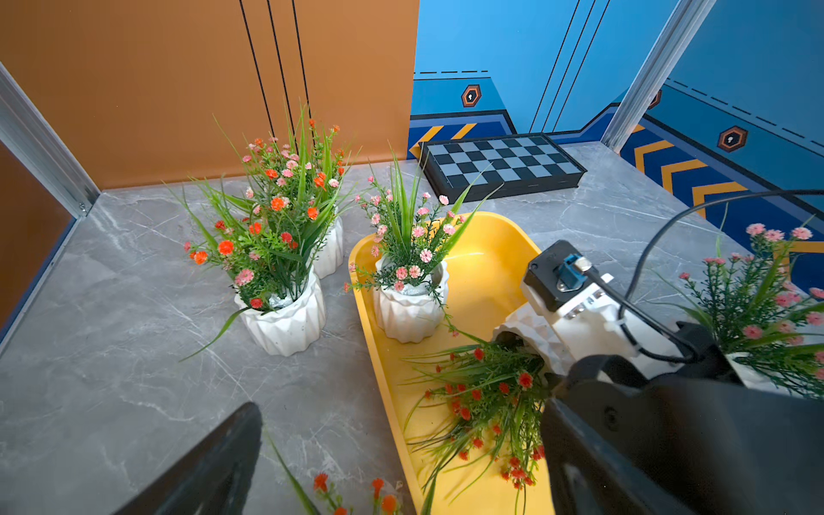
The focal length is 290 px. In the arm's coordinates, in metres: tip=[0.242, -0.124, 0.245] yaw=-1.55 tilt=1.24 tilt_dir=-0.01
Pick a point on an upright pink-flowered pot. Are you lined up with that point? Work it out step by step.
Upright pink-flowered pot: pixel (410, 307)
Spot straight below the gripper: (378, 501)
Gap right in the image ≈ 0.025 m
Gap up in the image ≈ 0.151 m
Image right, in the arm's axes = (cos(yaw), sin(yaw)) = (cos(-1.55), sin(-1.55)) = (0.021, -1.000)
Image up, in the arm's axes = (-sin(yaw), cos(yaw)) = (1.000, 0.021)
Move = gap right * image right + gap up * image up = 0.025 * (0.021, -1.000) + 0.151 * (1.000, 0.021) = (0.152, -0.022) m
Target = tip + move = (0.242, -0.124) + (0.152, -0.022) = (0.394, -0.146) m
Distance to move = sqrt(0.152^2 + (-0.022)^2) = 0.154 m
Lined up (within 0.02 m)? 0.154 >= 0.02, so no
